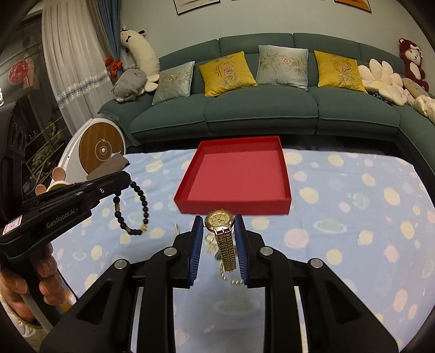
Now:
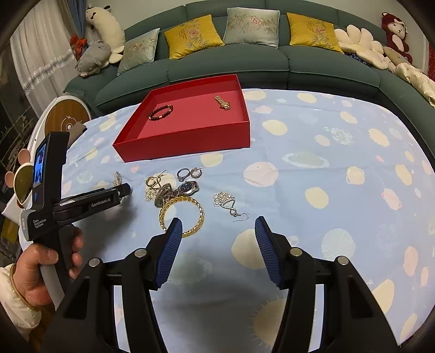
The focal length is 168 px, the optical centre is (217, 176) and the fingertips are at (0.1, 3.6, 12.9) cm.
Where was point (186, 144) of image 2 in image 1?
[239, 208]
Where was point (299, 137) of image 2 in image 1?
[327, 205]
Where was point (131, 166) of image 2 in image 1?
[189, 220]
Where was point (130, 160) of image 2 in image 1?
[187, 212]
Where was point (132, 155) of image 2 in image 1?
[189, 209]
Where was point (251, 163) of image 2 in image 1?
[290, 229]
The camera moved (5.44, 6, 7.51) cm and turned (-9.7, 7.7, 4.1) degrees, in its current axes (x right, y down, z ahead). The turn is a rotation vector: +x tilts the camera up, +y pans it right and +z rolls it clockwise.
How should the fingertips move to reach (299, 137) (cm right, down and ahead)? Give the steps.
Same point in image 1: (327, 205)
Lens distortion: too large to triangulate
Estimated depth ≈ 26.1 cm
Right of the camera ≈ 14.2 cm
Down from the camera ≈ -6.7 cm
Offset = (right, down, depth) − fingertips = (14.2, -6.7, 26.1) − (0.1, 3.6, 12.9) = (14.1, -10.3, 13.2) cm
Between the fingers? no
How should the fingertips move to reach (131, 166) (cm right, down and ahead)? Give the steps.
Same point in image 1: (189, 220)
Lens distortion: too large to triangulate
Estimated depth ≈ 28.2 cm
Right of the camera ≈ -16.1 cm
Down from the camera ≈ -1.7 cm
Offset = (right, down, depth) − fingertips = (-16.1, -1.7, 28.2) − (0.1, 3.6, 12.9) = (-16.2, -5.3, 15.3) cm
Between the fingers? no
